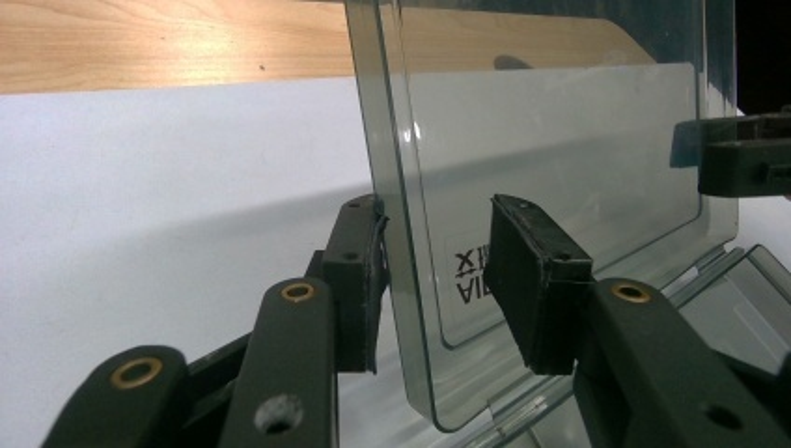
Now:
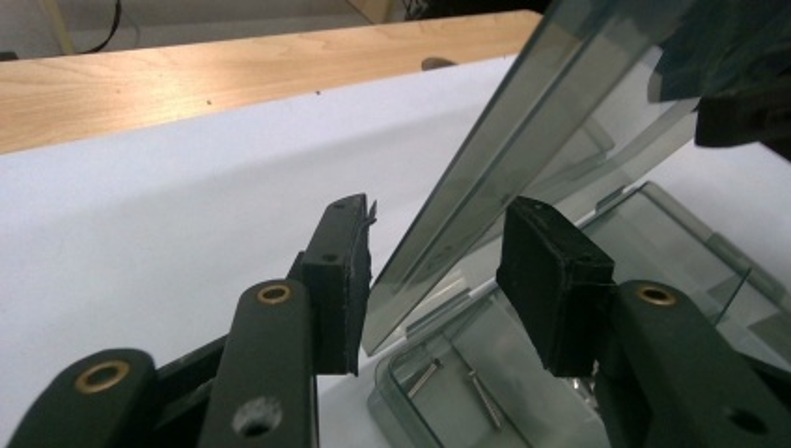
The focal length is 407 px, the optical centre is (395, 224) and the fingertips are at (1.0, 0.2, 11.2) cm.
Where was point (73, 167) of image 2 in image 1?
[102, 122]
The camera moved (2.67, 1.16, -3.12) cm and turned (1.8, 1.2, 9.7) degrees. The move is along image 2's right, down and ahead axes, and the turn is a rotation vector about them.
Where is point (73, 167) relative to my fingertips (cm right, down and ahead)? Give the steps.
In image 1: (102, 122)
Lens distortion: small
Without the rotation = (102, 122) rotated by (-1.8, -1.2, -9.7) degrees = (78, 186)
Shift in y = 186 − 167 = 19 px
Pixels from centre = 186 − 224 = -38 px
Depth = (focal length × move down − pixels from centre × move ahead) / shift = (407 × 1.16 − (-38) × (-3.12)) / 19 = (472.12 − 118.56) / 19 = 353.56 / 19 = 18.6 cm
Right of the camera ≈ -14.9 cm
Down from the camera ≈ -2.7 cm
From the fingertips = (right, down, depth) − fingertips = (-14.9, -2.7, 18.6) − (1.0, 0.2, 11.2) = (-15.9, -2.9, 7.4) cm
Is that point where the fingertips would close? no
